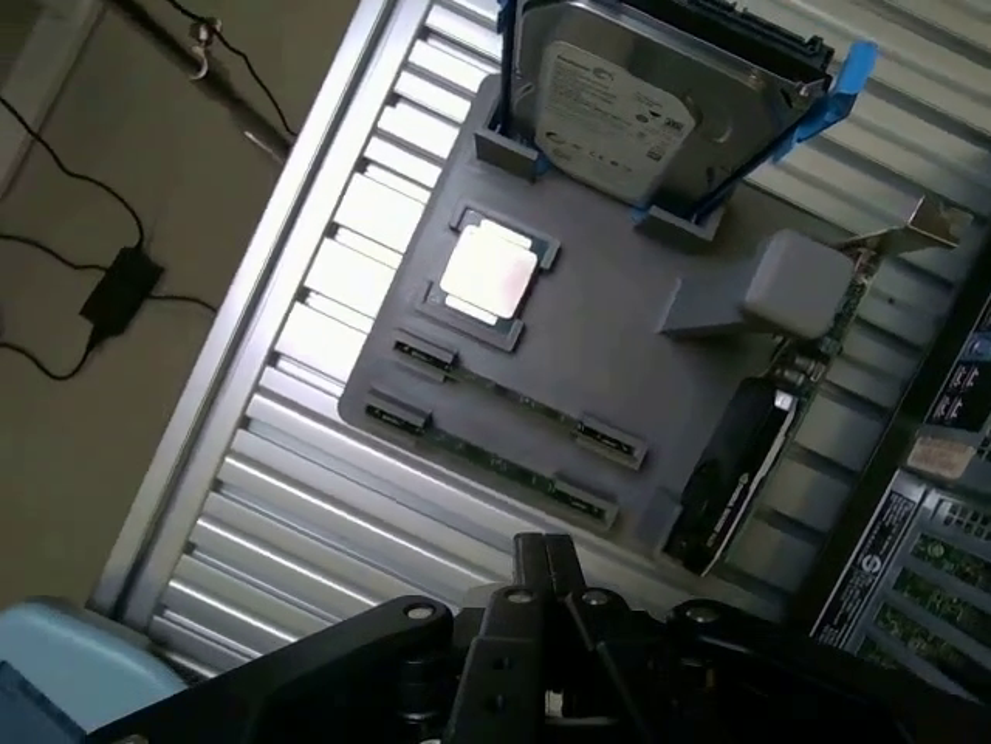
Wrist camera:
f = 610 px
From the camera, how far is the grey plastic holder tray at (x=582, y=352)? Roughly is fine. 33cm, roughly.
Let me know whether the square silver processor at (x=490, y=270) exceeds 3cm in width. yep
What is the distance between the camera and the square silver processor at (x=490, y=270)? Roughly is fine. It's about 32cm away.
